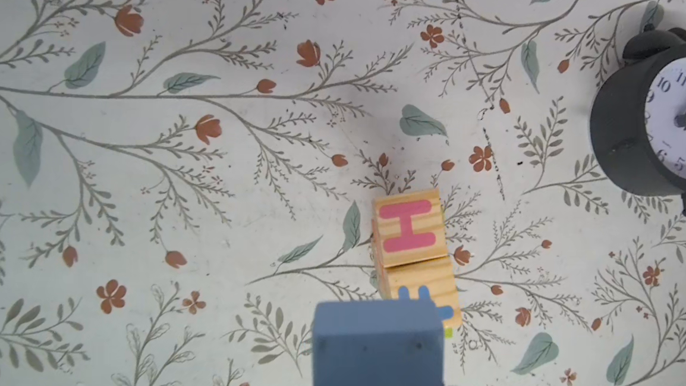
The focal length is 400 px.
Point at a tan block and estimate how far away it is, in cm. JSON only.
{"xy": [409, 226], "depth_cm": 18.0}
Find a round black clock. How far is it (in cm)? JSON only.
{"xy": [674, 118], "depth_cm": 25.2}
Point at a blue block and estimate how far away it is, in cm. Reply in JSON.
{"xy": [377, 358], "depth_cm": 8.7}
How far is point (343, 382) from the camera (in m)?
0.09
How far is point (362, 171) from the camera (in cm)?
25.4
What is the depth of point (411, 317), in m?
0.09
